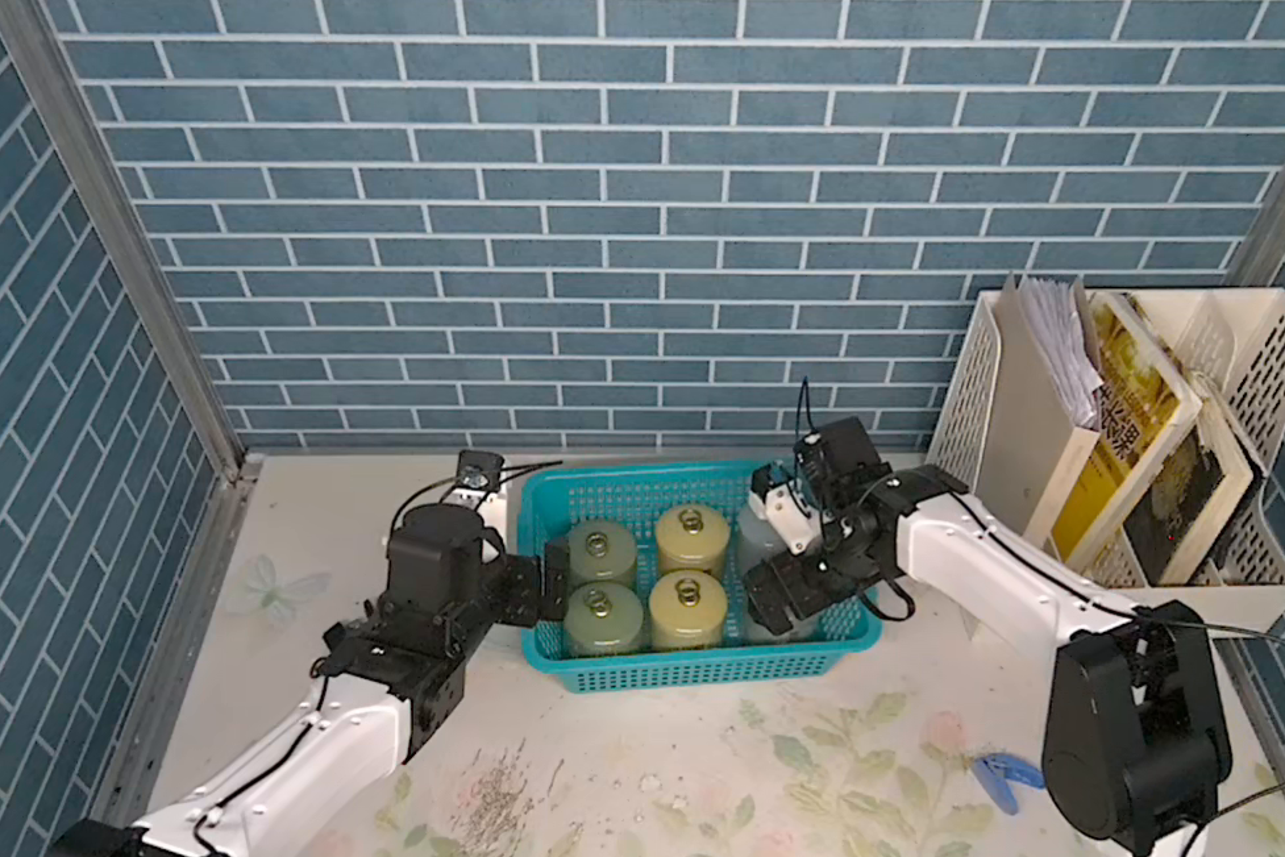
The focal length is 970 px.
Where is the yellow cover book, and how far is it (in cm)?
(1147, 398), 94.6 cm
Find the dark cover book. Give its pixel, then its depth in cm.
(1204, 474), 95.4 cm
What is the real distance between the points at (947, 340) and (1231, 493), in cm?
35.3
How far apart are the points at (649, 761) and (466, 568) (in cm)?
37.7
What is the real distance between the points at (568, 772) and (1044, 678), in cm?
51.9
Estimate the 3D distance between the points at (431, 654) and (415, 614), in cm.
3.2
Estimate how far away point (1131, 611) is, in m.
0.586
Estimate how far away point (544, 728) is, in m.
0.992
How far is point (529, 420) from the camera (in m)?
1.248
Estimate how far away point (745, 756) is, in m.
0.978
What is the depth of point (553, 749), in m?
0.976
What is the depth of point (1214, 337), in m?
1.010
